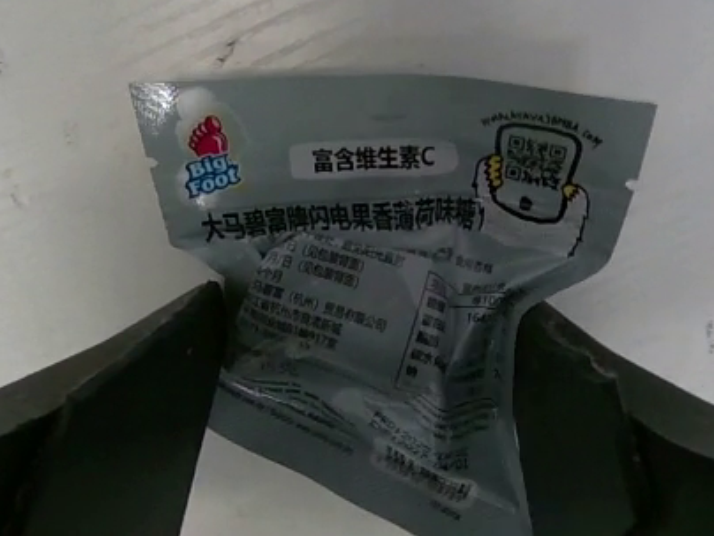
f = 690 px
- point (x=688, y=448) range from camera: 2.6 in
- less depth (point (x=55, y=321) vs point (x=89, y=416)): point (x=89, y=416)
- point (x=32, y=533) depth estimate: 2.9 in
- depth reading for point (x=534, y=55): 5.2 in
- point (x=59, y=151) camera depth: 5.6 in
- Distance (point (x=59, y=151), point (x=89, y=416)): 2.9 in
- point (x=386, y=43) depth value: 5.2 in
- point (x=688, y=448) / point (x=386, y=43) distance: 3.7 in
